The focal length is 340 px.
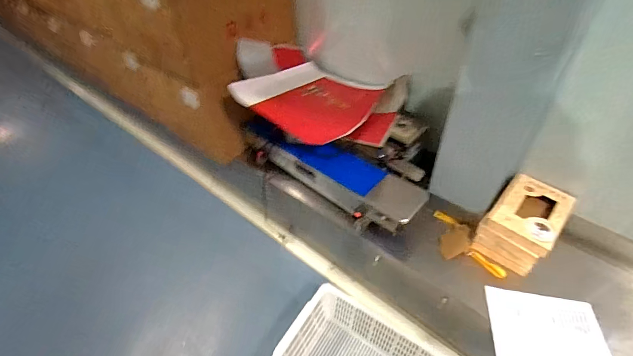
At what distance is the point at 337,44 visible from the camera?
1330 mm

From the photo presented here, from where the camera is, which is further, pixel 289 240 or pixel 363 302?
pixel 289 240

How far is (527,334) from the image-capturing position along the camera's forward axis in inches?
36.00

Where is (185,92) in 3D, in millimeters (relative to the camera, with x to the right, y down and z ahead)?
(-471, -308, 1226)

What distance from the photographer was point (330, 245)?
1.423 m

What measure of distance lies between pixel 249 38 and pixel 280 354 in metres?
1.075

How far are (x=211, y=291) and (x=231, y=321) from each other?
0.150 meters

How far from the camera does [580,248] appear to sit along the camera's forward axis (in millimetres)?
1169

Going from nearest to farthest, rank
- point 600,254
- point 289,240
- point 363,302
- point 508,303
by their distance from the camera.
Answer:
point 508,303 < point 600,254 < point 363,302 < point 289,240

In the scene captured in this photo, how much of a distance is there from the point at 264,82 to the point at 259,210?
23.67 inches

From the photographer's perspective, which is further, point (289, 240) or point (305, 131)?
point (289, 240)

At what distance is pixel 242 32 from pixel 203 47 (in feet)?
0.484

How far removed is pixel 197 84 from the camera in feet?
4.165

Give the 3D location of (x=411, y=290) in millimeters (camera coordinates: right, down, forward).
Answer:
(348, 411, 1252)

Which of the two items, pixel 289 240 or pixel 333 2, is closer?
pixel 333 2

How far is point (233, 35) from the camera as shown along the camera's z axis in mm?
1147

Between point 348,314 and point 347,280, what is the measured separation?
20.9 centimetres

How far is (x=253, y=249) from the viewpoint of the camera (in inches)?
56.90

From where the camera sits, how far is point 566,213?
0.974m

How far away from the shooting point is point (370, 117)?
1.123m

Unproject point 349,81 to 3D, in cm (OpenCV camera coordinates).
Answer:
(13.1, -38.7, 136.0)

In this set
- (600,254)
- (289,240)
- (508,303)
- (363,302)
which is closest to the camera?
(508,303)

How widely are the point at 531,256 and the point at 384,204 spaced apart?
449mm
